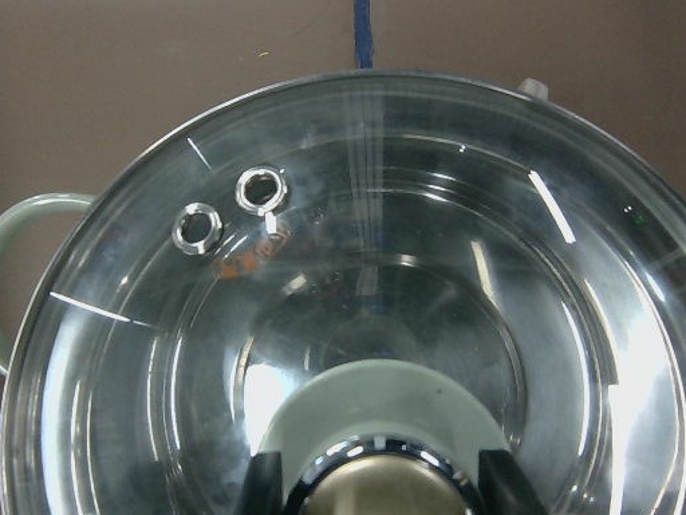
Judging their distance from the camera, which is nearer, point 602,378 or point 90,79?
point 602,378

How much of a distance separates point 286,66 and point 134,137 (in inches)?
3.57

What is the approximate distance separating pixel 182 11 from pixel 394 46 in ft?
0.382

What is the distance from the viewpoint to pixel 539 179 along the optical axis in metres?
0.204

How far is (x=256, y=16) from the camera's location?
333mm

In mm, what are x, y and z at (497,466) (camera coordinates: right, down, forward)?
(35, 47, 141)

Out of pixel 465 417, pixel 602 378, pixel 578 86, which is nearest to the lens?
pixel 465 417

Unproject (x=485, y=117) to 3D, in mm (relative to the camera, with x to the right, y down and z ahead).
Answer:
(45, -44, 196)

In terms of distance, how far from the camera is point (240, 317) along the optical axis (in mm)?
236

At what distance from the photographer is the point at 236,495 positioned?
234mm

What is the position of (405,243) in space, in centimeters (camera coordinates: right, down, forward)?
(2.4, -0.5, 23.6)

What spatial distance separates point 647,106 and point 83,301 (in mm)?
287

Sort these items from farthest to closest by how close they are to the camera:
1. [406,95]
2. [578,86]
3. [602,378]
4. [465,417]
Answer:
[578,86], [602,378], [406,95], [465,417]

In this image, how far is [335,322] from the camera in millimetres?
261

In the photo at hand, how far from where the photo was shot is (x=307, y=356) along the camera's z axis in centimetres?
25.9

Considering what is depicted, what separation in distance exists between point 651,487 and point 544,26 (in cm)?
23.0

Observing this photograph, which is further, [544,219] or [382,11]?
[382,11]

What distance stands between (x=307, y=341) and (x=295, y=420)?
0.336 feet

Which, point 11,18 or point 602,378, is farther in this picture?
point 11,18

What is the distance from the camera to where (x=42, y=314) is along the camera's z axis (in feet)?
0.638

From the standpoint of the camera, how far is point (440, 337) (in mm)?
269

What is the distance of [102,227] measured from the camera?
0.195 metres

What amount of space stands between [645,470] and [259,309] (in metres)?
0.148
